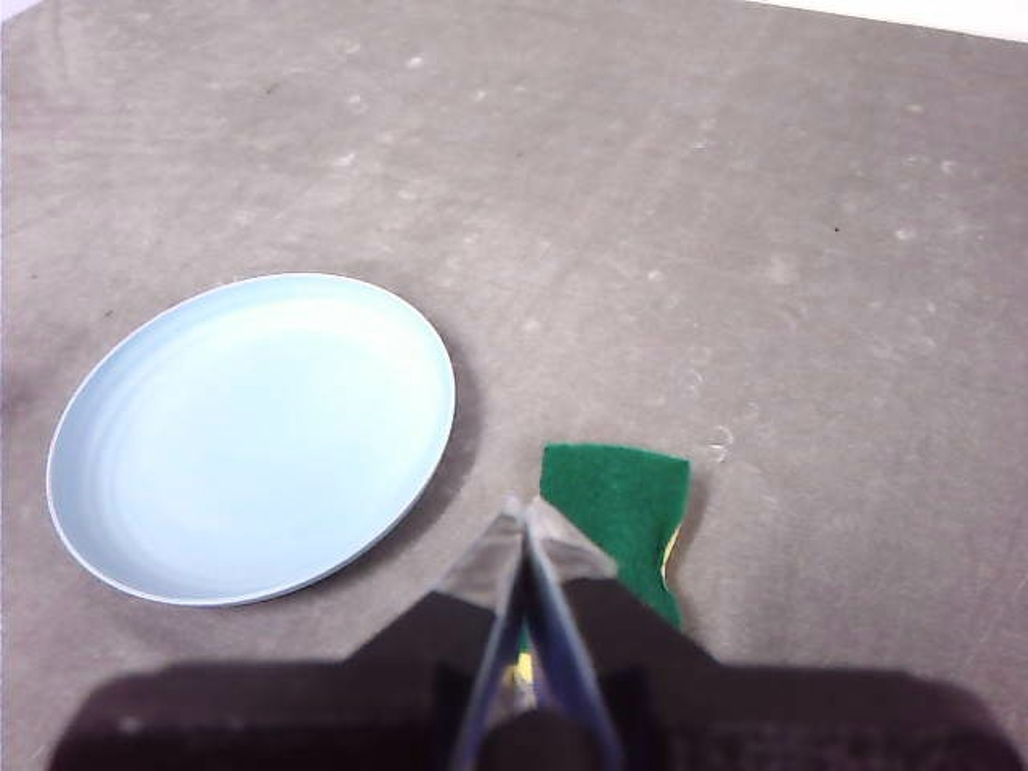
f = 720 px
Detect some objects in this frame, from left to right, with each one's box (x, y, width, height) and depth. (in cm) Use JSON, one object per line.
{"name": "light blue plate", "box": [47, 273, 408, 333], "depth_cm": 37.7}
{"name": "green sponge", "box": [540, 443, 151, 183], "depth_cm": 31.3}

